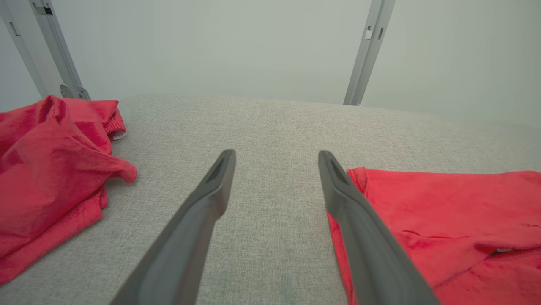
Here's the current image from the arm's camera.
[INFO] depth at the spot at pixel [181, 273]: 5.8 cm
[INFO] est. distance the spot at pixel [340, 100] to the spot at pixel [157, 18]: 65.6 cm
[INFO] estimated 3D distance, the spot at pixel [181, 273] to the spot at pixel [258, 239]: 13.2 cm
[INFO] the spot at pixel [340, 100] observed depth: 75.4 cm
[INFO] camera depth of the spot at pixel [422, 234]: 18.1 cm
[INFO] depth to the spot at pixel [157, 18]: 61.2 cm
